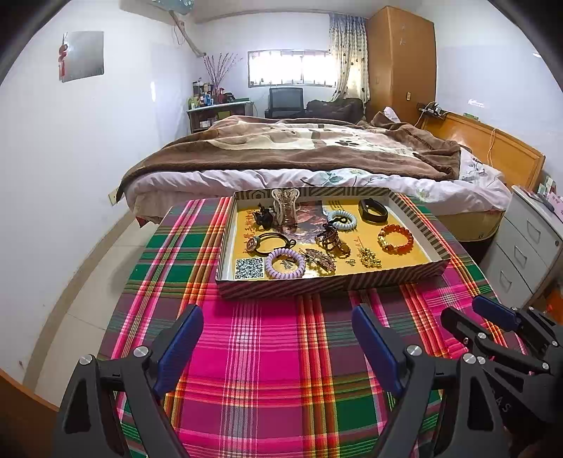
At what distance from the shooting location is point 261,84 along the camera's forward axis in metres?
2.239

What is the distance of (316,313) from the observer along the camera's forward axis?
0.768 ft

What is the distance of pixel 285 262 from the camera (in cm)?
29.3

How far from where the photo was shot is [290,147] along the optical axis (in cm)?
94.1

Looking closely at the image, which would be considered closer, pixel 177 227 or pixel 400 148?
pixel 177 227

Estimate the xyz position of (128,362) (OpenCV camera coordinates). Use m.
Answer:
(-0.059, 0.045, 0.060)

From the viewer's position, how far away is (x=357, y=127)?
1694mm

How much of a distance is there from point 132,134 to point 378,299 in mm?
1880

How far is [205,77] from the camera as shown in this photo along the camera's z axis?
6.781 feet

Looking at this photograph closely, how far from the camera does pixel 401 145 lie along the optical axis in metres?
1.239

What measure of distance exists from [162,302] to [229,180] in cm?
53.1

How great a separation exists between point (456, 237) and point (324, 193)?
79.0cm

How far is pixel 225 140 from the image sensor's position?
899 mm

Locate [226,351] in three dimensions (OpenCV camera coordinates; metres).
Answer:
(-0.054, 0.107, 0.199)

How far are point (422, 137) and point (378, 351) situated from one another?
68.54 inches

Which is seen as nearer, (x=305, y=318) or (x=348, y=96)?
(x=305, y=318)

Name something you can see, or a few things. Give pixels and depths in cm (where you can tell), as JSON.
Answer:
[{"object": "purple coil tie", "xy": [285, 263]}, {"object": "tray", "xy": [330, 282], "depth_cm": 23.7}]

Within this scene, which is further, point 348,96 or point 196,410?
point 348,96
